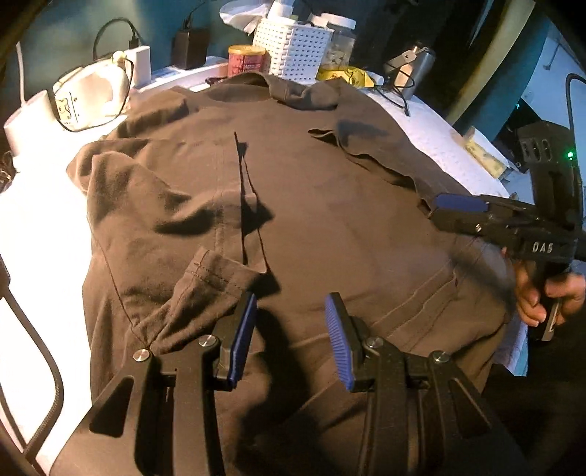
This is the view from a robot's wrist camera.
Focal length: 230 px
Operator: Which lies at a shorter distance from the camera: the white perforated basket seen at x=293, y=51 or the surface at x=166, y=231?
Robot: surface at x=166, y=231
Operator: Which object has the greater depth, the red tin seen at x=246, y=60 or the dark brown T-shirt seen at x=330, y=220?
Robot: red tin
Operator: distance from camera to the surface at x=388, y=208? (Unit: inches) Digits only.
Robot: 8
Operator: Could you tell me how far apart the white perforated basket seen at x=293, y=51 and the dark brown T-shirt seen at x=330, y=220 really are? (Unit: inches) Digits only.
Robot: 11
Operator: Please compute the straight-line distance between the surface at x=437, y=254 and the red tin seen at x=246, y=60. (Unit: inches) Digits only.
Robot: 14
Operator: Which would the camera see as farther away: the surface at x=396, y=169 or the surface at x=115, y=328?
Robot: surface at x=396, y=169
